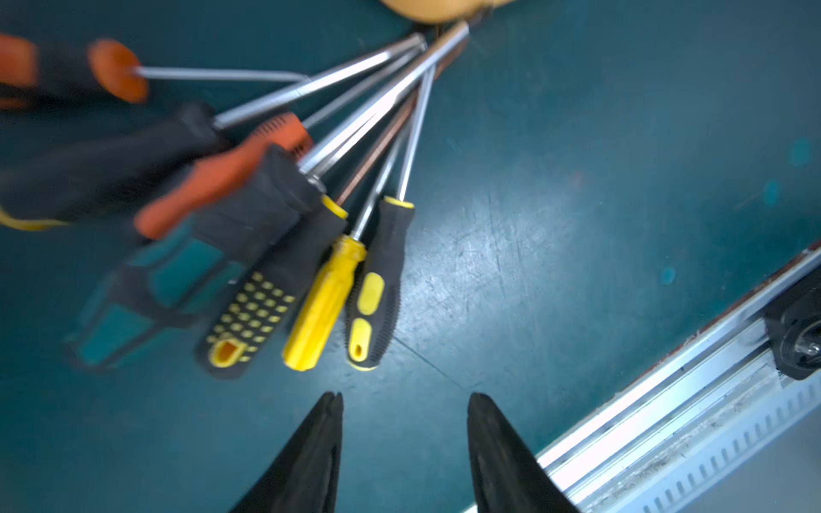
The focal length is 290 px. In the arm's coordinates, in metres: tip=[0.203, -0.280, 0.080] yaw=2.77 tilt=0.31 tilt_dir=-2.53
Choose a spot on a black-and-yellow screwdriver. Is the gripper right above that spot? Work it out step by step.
Black-and-yellow screwdriver: at (374, 300)
Where the gripper would land: (389, 336)
Gap right in the image ≈ -0.007 m
Gap up in the image ≈ 0.019 m
Image right, in the arm's axes = (cos(yaw), sin(yaw)) = (cos(2.77), sin(2.77)) = (-0.932, 0.363)
Image up, in the arm's axes = (-sin(yaw), cos(yaw)) = (-0.363, -0.932)
Move = gap right * image right + gap up * image up = -0.007 * (-0.932, 0.363) + 0.019 * (-0.363, -0.932) = (0.000, -0.020) m
Goal = tip + move = (0.203, -0.280) + (0.000, -0.020) = (0.203, -0.300) m
Distance to move = sqrt(0.000^2 + (-0.020)^2) = 0.02000 m
Lined up (within 0.02 m)? 0.02000 >= 0.02, so no
